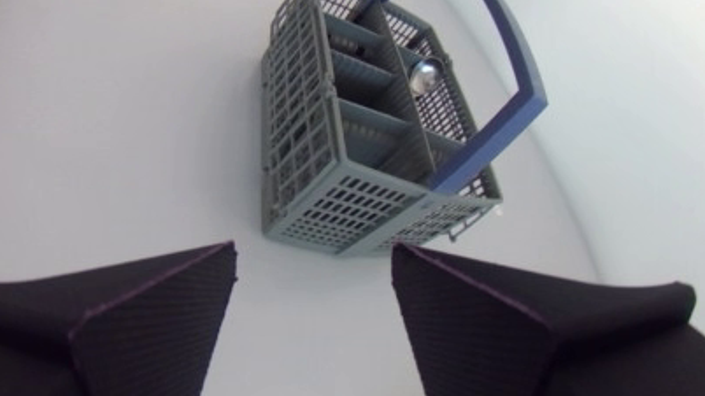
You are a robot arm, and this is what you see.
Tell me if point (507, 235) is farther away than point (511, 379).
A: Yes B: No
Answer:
A
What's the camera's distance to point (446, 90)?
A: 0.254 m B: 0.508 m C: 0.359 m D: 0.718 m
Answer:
C
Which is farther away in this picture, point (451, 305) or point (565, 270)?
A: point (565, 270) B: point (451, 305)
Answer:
A
